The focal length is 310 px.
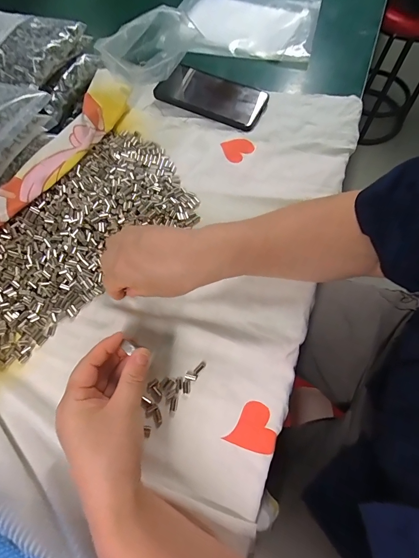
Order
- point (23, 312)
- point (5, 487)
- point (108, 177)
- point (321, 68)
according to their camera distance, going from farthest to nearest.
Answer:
point (321, 68)
point (108, 177)
point (23, 312)
point (5, 487)

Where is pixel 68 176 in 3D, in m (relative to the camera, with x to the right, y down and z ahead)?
(-0.180, -0.130, 0.378)

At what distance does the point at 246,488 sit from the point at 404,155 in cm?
175.9

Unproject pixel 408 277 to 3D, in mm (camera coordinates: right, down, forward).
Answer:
(187, -2, 301)

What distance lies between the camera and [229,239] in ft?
0.941

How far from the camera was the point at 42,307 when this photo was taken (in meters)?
0.329

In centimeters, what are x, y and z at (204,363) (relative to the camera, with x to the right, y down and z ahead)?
(-0.6, 8.5, 30.8)

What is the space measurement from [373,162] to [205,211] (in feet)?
4.789

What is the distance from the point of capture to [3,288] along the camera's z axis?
0.329 m

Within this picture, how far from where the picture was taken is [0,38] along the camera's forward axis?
371 millimetres

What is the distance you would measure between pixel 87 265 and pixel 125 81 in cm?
28.7

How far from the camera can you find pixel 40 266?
33.9cm

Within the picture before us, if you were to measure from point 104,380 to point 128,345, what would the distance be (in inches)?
1.60

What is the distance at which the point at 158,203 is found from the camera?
381mm

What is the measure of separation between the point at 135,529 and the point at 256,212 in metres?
0.325

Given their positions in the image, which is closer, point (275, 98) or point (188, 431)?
point (188, 431)

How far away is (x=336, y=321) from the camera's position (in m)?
0.463

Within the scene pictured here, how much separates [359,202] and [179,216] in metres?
0.196

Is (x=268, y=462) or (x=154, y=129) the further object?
(x=154, y=129)

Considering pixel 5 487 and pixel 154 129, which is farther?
pixel 154 129

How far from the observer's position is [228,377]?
0.992 feet

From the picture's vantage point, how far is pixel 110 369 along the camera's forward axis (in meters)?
0.278

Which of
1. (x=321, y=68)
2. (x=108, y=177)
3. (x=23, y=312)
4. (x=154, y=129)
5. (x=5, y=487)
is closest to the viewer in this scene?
(x=5, y=487)
